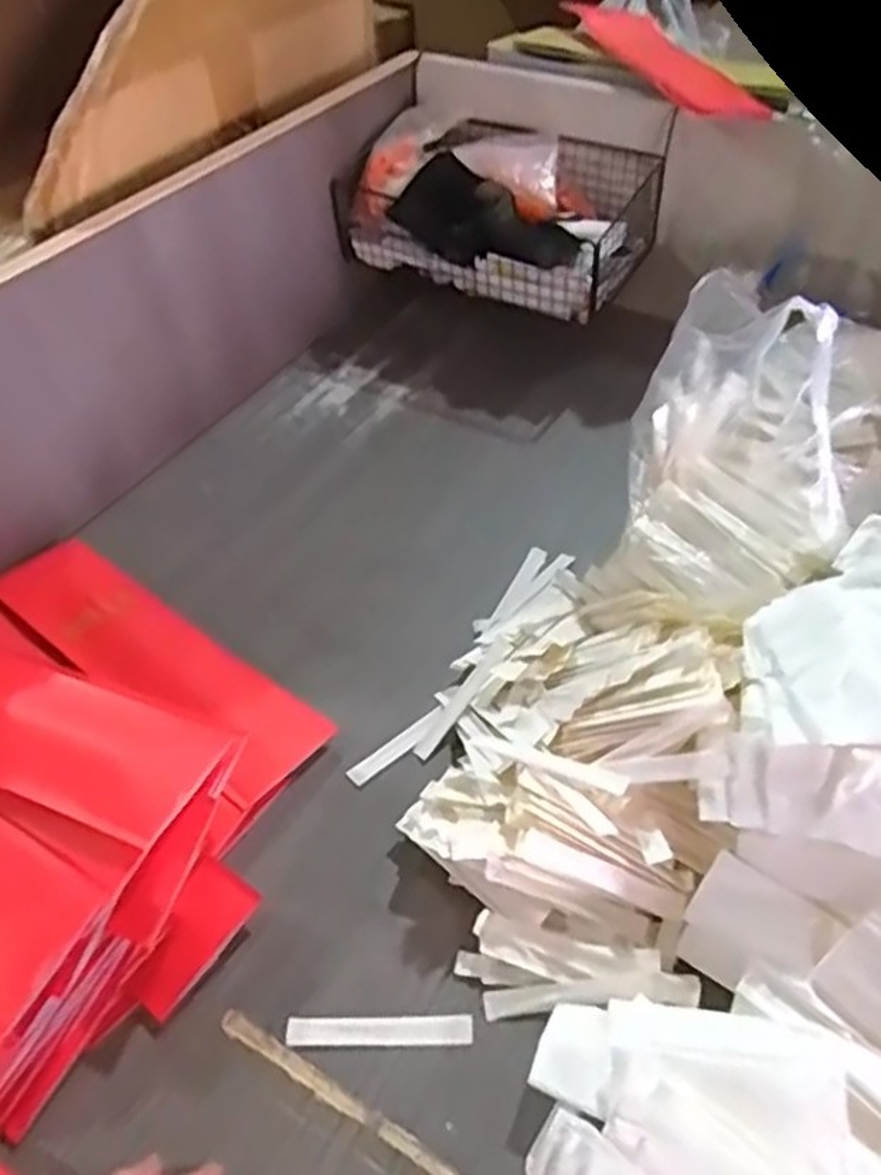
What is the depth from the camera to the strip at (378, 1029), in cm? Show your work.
Opposite edges: (285, 1033), (473, 1030)
True span parallel to the image plane ≈ 9.4 cm
Span in pixels = sqrt((473 - 285)^2 + (1033 - 1030)^2) = 188 px
Focal length ≈ 870 px
Depth = focal length * true span / span in pixels = 870 * 9.4 / 188 = 43.5 cm
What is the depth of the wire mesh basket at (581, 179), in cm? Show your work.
Opposite edges: (332, 181), (651, 246)
True span parallel to the image plane ≈ 30.4 cm
Span in pixels = sqrt((651 - 332)^2 + (246 - 181)^2) = 326 px
Depth = focal length * true span / span in pixels = 870 * 30.4 / 326 = 81.1 cm
